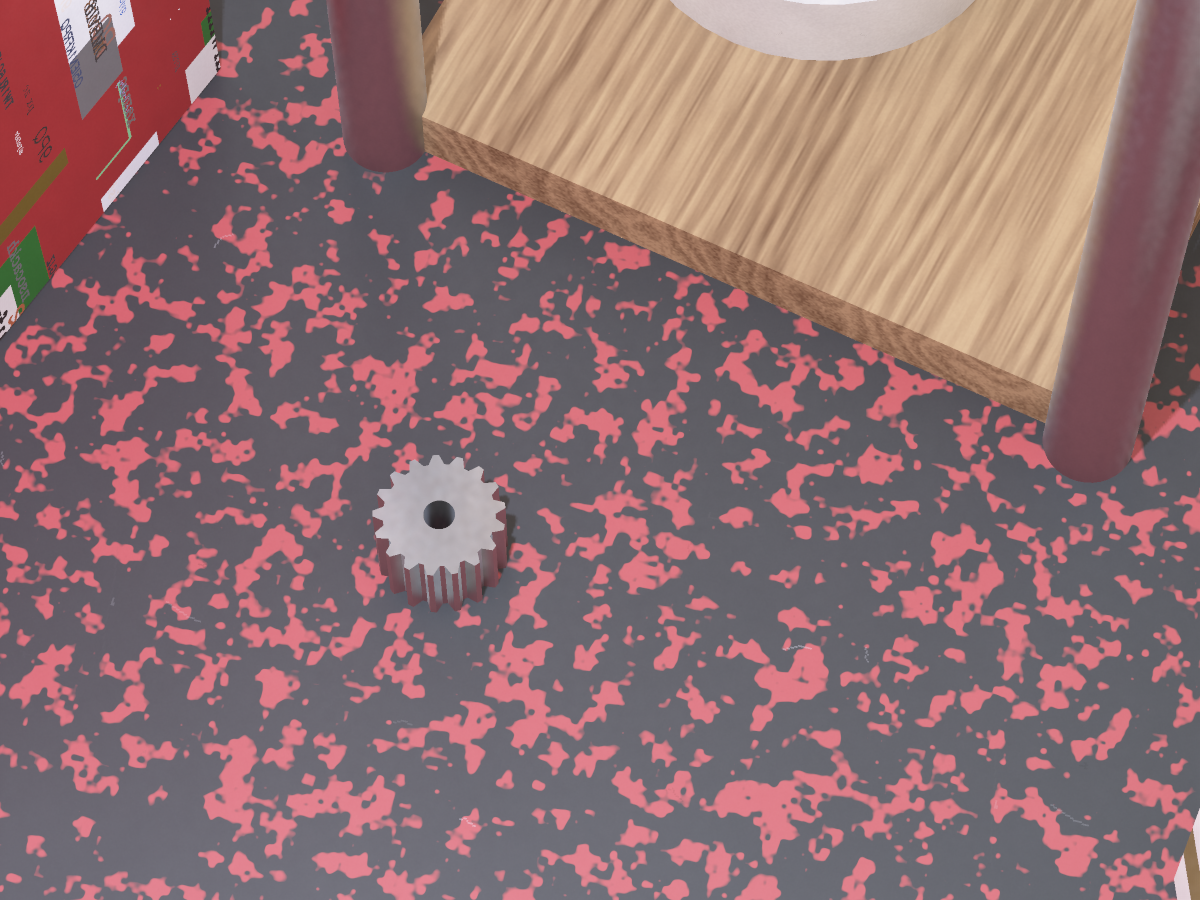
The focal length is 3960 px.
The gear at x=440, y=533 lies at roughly 86.3cm from the camera.
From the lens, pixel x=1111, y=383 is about 84.6cm away.
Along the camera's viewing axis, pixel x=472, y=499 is 86.7cm out.
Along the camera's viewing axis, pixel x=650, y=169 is 90.8cm out.
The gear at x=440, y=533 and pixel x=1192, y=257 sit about 19.0cm from each other.
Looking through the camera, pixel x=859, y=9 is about 90.2cm away.
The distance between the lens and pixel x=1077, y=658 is 87.1cm.
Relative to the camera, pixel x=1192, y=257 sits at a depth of 91.5cm.
